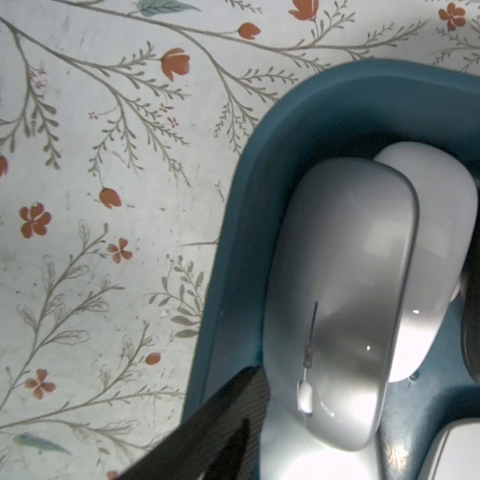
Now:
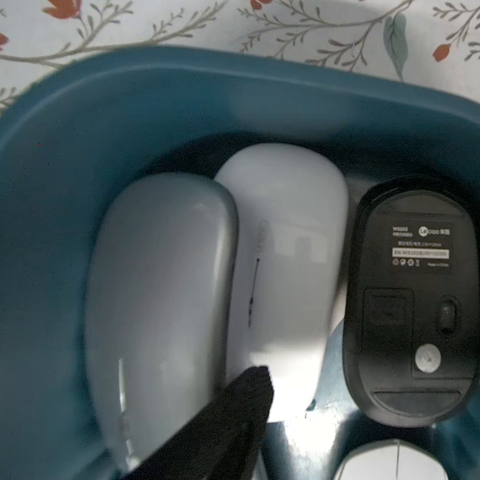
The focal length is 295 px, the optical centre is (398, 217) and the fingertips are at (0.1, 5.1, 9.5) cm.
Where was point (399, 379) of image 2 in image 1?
out of view
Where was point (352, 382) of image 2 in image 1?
[470, 353]
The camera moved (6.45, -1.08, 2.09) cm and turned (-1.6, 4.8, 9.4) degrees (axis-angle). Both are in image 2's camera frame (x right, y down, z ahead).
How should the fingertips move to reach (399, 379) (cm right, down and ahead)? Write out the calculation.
Same point in image 1: out of view, so can't triangulate
Depth by eye ≈ 11.4 cm
Right of the camera ≈ 0.0 cm
Down from the camera ≈ 5.9 cm
From the fingertips = (right, down, depth) - fingertips = (0.0, 5.9, 11.4) - (0.1, 5.1, 9.5) = (-0.1, 0.8, 1.9) cm
Between the fingers? maybe
